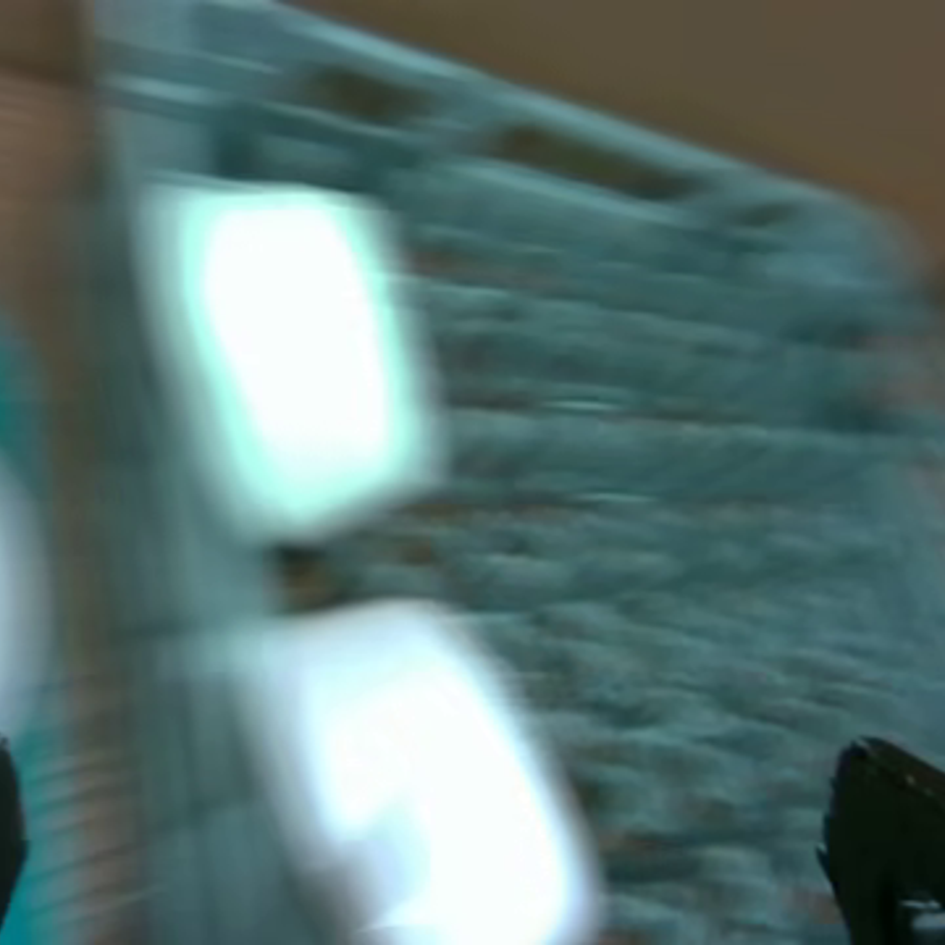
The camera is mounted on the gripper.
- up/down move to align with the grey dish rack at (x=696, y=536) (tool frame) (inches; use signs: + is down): 5.5
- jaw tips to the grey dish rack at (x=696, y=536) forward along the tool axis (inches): 12.1
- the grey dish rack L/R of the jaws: right
